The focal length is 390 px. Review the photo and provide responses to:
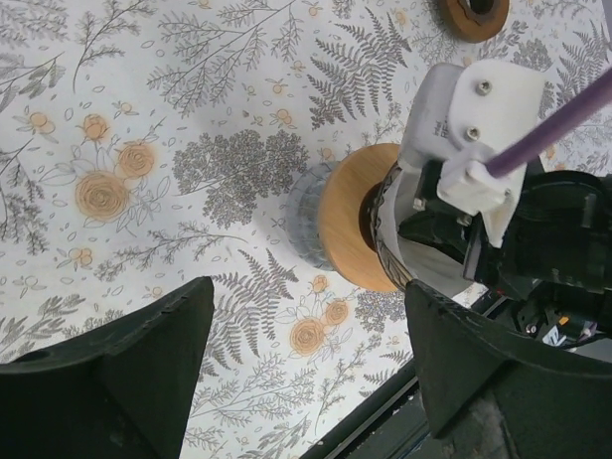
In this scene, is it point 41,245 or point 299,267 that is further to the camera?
point 299,267

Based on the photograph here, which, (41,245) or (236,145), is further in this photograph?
(236,145)

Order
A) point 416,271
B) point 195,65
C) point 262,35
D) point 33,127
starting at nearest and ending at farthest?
1. point 416,271
2. point 33,127
3. point 195,65
4. point 262,35

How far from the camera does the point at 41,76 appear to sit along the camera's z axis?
0.979ft

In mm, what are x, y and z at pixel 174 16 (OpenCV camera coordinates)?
(-113, -183, 334)

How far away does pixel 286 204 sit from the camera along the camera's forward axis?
38.9cm

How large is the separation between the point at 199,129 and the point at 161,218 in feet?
0.281

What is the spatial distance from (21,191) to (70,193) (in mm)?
32

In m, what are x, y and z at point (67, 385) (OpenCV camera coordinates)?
(-0.038, 0.025, 0.061)

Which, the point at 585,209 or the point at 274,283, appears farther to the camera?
the point at 274,283

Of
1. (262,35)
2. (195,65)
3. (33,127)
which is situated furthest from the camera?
(262,35)

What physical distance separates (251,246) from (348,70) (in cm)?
21.0

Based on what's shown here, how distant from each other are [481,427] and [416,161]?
9.7cm

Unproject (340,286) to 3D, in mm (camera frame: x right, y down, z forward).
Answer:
(37, 62, 421)

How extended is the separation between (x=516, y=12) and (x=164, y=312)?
59.0 cm

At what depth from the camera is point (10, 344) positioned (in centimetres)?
30.2

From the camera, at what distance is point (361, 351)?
0.439 meters

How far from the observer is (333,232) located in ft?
0.955

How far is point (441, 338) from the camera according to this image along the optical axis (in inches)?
4.10

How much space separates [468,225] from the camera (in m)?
0.195

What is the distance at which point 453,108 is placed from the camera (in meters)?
0.142

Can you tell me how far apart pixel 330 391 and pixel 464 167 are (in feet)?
1.174

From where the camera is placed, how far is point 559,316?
22.26 inches
